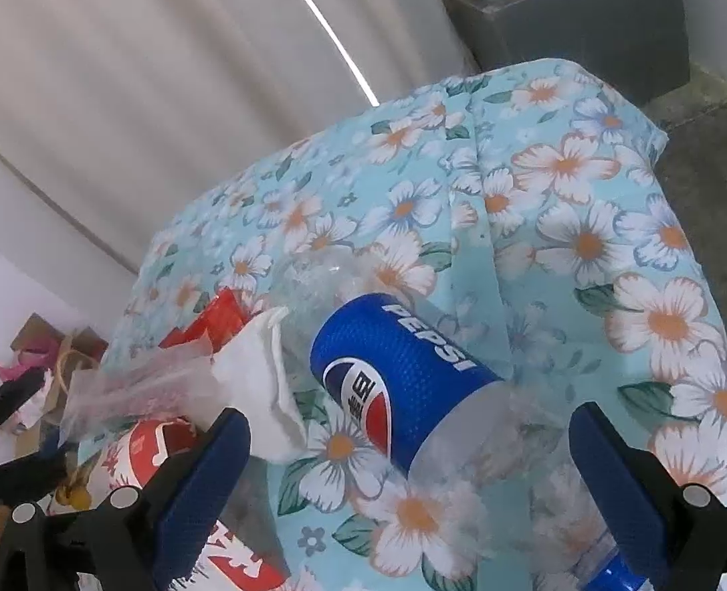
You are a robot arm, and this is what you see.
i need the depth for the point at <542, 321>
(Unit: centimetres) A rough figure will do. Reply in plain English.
About 21 cm from the camera.

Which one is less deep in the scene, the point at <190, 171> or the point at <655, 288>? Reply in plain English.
Pretty sure it's the point at <655, 288>.

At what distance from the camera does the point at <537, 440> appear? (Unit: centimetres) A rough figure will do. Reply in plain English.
I'd estimate 18 cm.

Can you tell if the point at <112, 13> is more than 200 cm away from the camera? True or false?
false

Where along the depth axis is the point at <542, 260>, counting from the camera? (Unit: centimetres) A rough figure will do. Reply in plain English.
The depth is 23 cm.

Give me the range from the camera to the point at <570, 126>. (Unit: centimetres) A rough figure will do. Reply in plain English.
Around 27 cm.

